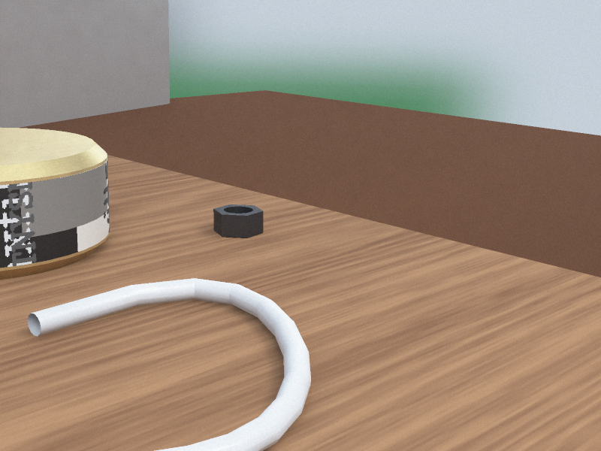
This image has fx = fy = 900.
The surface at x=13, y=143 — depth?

Roughly 301 mm

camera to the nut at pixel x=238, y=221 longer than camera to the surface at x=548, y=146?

No

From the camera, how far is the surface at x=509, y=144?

Roughly 4393 mm

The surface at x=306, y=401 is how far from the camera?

Roughly 197 mm

